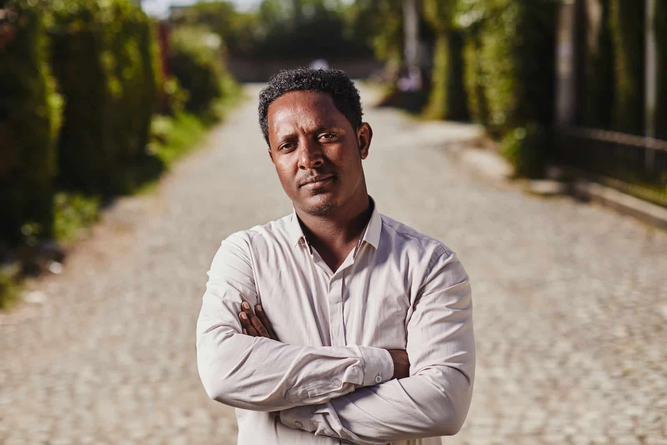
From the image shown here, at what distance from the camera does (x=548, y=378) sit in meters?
5.18

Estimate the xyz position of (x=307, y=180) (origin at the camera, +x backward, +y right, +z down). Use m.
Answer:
(-2.20, -0.07, -0.11)

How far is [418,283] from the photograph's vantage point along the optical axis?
2219 millimetres

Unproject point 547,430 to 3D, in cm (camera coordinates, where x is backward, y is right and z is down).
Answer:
(-444, 117, 113)

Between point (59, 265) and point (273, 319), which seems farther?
point (59, 265)

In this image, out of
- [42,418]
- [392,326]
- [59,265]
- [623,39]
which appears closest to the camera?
[392,326]

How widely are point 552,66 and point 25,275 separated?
354 inches

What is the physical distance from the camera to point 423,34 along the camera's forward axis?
2950 cm

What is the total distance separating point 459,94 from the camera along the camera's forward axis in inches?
914

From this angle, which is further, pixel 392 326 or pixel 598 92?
pixel 598 92

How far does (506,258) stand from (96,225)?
530cm

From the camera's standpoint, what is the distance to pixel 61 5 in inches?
447

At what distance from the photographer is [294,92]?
7.25 feet

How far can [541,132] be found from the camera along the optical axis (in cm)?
1323

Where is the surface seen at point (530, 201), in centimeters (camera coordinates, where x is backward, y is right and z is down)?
(-1171, 284, -31)

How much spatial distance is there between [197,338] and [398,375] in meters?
0.60

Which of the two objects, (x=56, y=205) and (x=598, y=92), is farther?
(x=598, y=92)

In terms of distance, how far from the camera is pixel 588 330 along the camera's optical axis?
19.8 ft

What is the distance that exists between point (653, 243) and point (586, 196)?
2.94 m

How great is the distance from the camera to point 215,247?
9359 mm

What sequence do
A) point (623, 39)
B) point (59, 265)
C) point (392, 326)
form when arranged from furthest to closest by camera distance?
point (623, 39) > point (59, 265) > point (392, 326)

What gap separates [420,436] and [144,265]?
22.5 ft

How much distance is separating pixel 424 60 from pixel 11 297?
78.9ft
